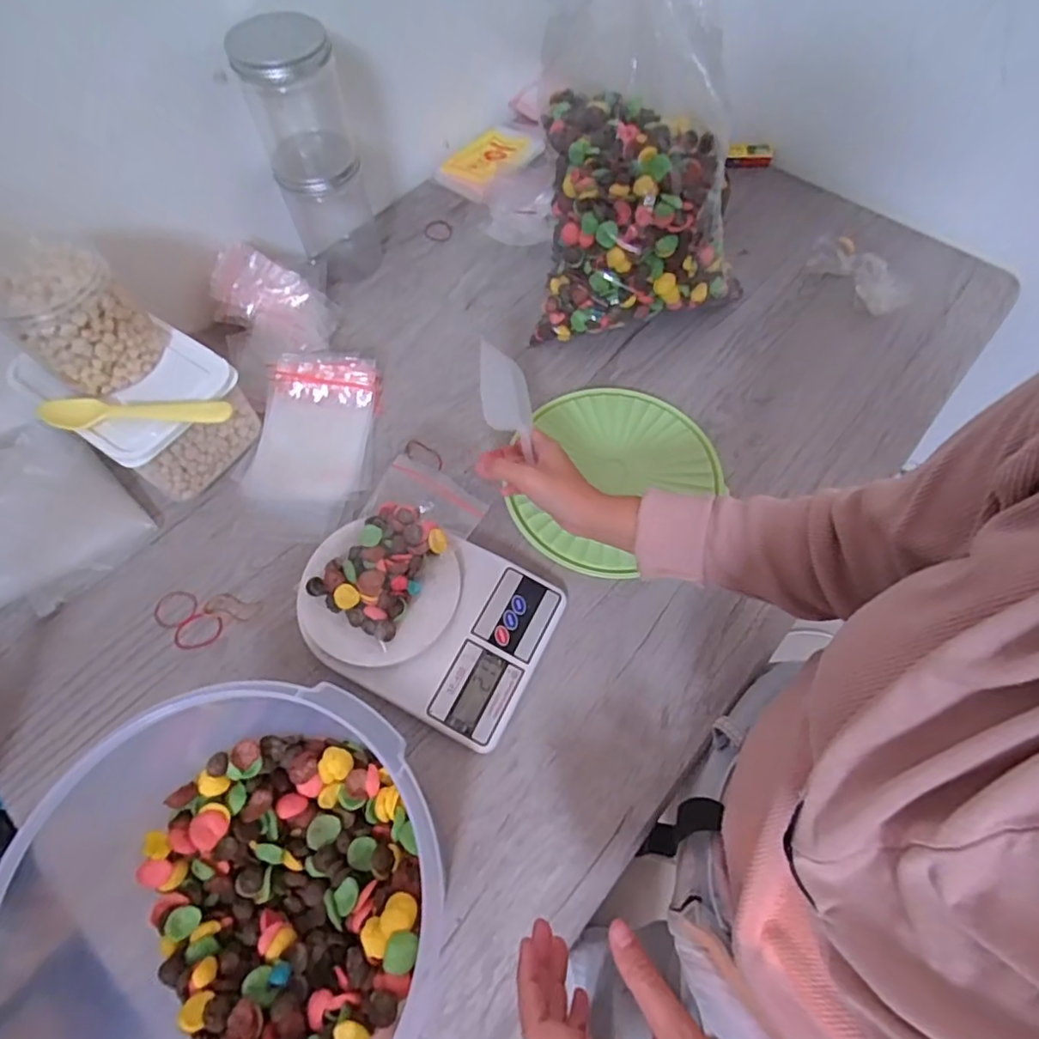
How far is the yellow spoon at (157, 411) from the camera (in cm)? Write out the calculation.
Edge pixels: (37, 414), (233, 414)
True span across the view ~ 16.9 cm
Apparent span = 233 - 37 = 196 px
Focal length ~ 580 px
Distance = focal length * true span / apparent span = 580 * 16.9 / 196 = 50.0 cm
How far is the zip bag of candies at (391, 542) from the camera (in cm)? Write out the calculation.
Edge pixels: (421, 464), (314, 637)
True span across the view ~ 17.3 cm
Apparent span = sqrt((421 - 314)**2 + (637 - 464)**2) = 203 px
Distance = focal length * true span / apparent span = 580 * 17.3 / 203 = 49.4 cm
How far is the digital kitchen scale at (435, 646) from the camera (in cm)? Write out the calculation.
Edge pixels: (307, 564), (531, 675)
True span across the view ~ 20.9 cm
Apparent span = sqrt((531 - 307)**2 + (675 - 564)**2) = 250 px
Distance = focal length * true span / apparent span = 580 * 20.9 / 250 = 48.5 cm
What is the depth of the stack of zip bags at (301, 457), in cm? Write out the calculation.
Edge pixels: (340, 354), (287, 536)
True span across the view ~ 18.8 cm
Apparent span = sqrt((340 - 287)**2 + (536 - 354)**2) = 190 px
Distance = focal length * true span / apparent span = 580 * 18.8 / 190 = 57.4 cm
